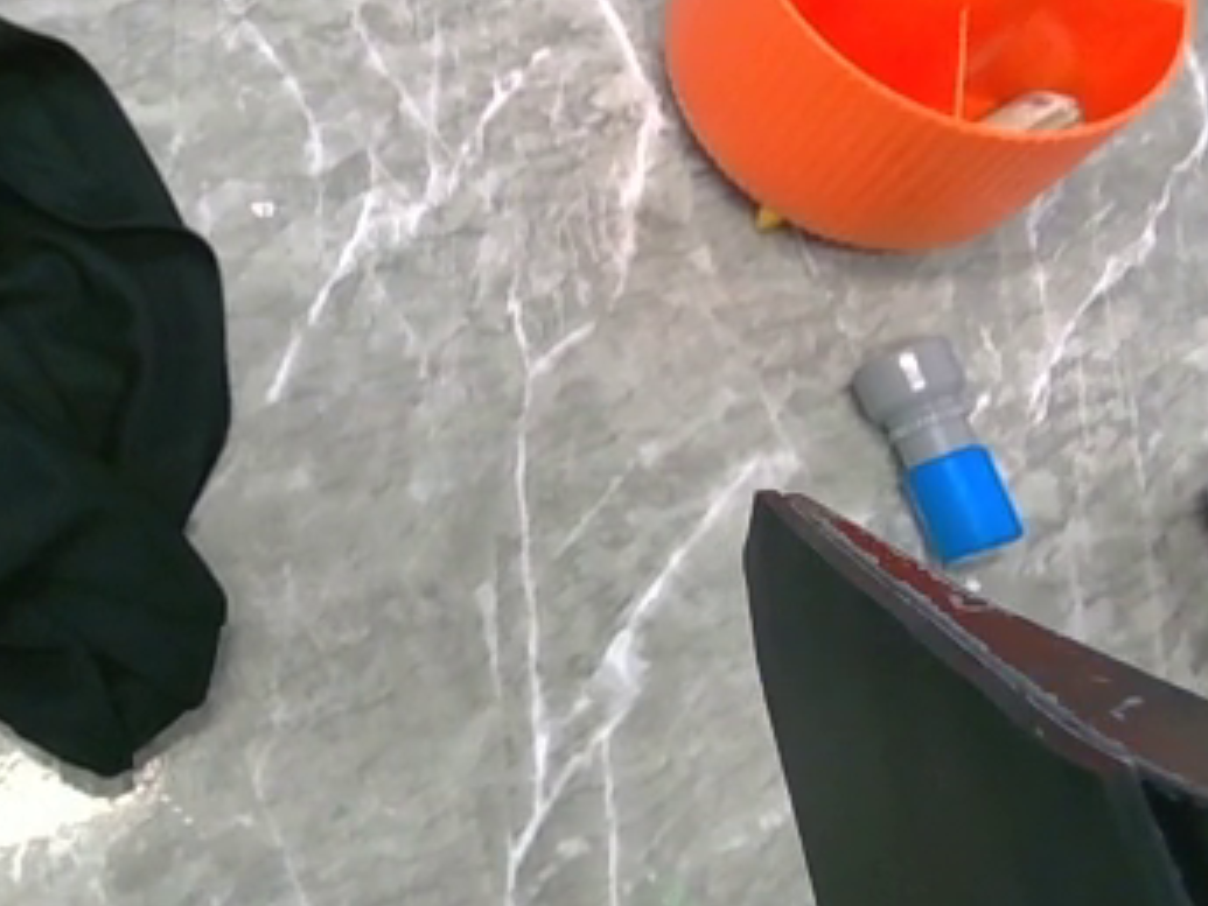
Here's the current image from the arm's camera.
1. Which way should the blue-capped marker seen at (908, 390) slide to reach the nearer side edge of the photo, right or left?
right
2. To turn away from the blue cap seen at (961, 501), should the wrist camera pan right or left?
left
